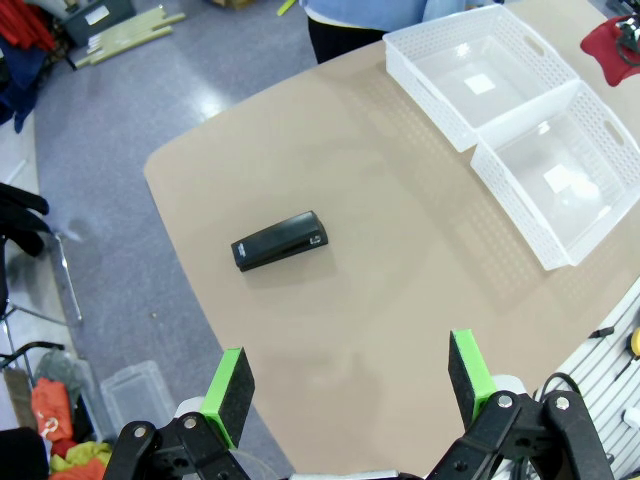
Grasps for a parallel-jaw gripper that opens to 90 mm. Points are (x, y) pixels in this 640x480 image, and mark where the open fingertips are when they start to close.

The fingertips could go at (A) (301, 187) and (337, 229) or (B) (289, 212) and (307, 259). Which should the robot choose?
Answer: B

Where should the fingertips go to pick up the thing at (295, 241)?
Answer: [[271, 221], [279, 271]]

